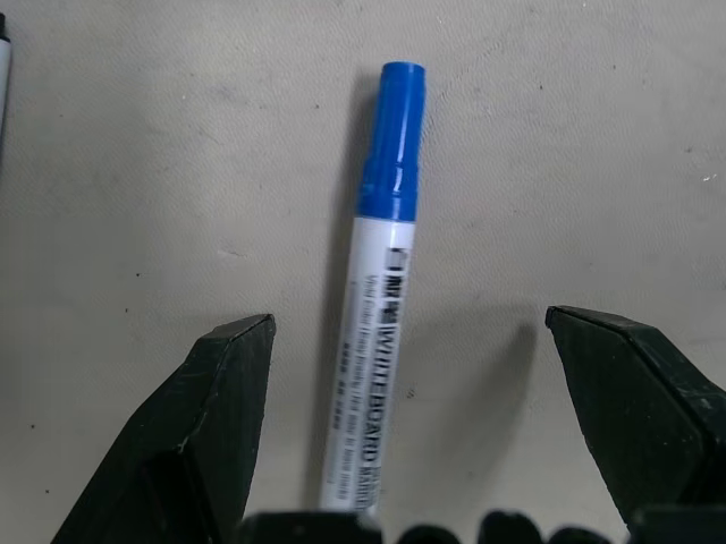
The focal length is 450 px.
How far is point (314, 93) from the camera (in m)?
0.10
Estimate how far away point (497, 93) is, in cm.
10.1
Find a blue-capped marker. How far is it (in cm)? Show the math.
Pixel: (376, 340)
Edges: (346, 283), (405, 291)
Span in pixels = sqrt((405 - 346)^2 + (291 - 283)^2) = 60 px
True span: about 1.4 cm
Depth = focal length * true span / span in pixels = 450 * 1.4 / 60 = 10.5 cm
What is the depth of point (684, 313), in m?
0.12
